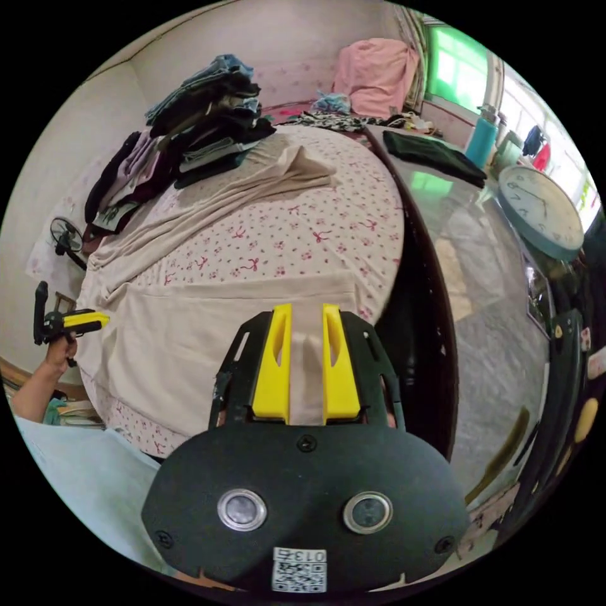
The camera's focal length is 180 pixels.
From the camera's viewpoint, the farther of the spot at pixel 357,303 and the spot at pixel 170,192 is the spot at pixel 170,192.
The vector from the spot at pixel 170,192 to the spot at pixel 158,261 has a length of 13.3 inches.
The direct distance between the spot at pixel 345,176 and the spot at pixel 357,303 works out to 11.0 inches.
From the viewpoint of this photo, the spot at pixel 345,192 is 10.9 inches away.
From the lens, the spot at pixel 158,261 is about 11.2 inches away.
Going straight from the spot at pixel 345,192 to the spot at pixel 441,378 covers 13.0 inches.
